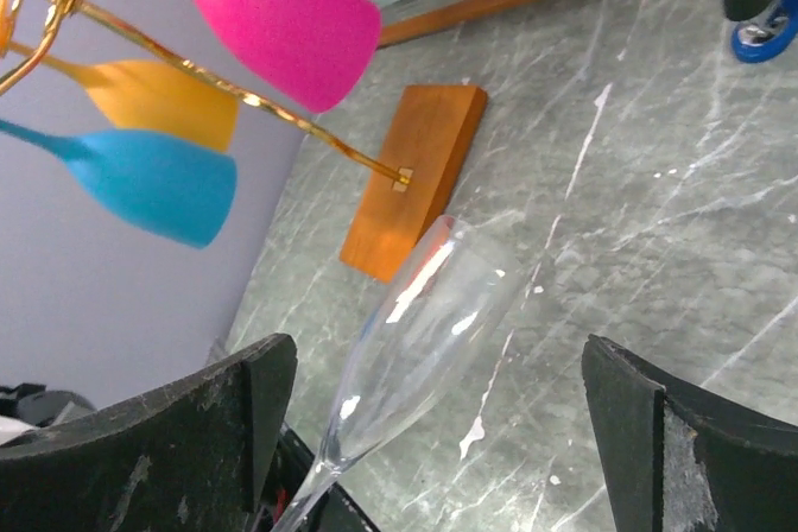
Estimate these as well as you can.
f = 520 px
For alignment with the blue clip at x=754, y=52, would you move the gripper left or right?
right

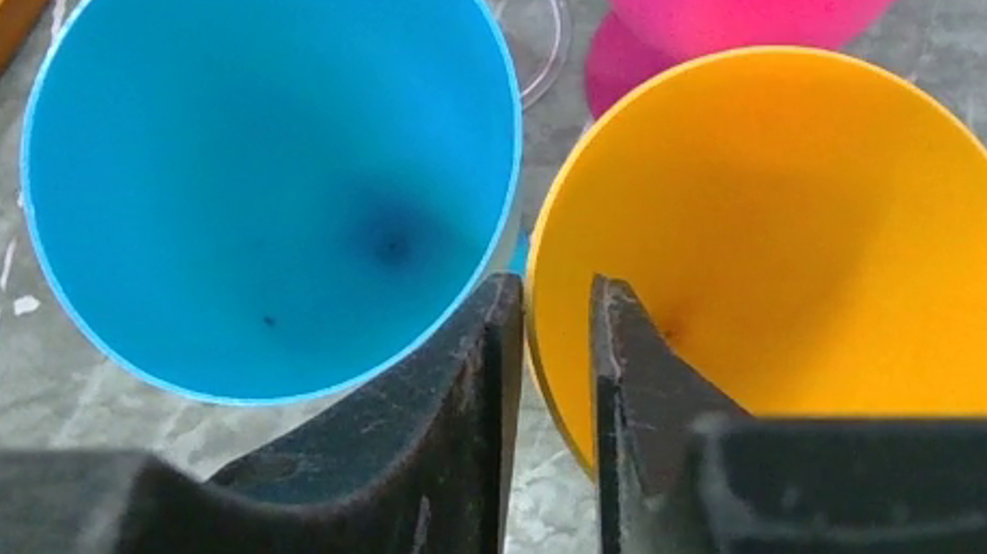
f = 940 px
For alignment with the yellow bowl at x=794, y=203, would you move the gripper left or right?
right

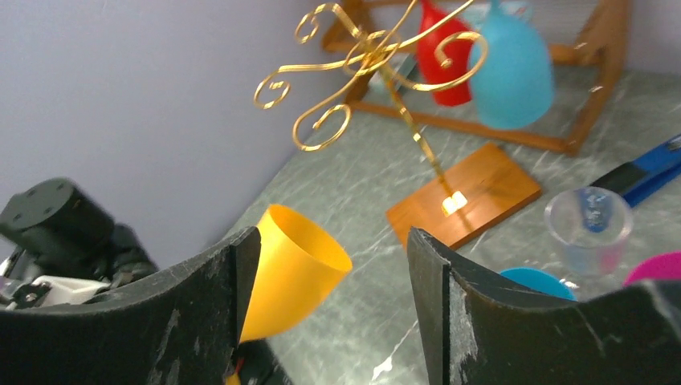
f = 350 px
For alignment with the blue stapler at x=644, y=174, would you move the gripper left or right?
right

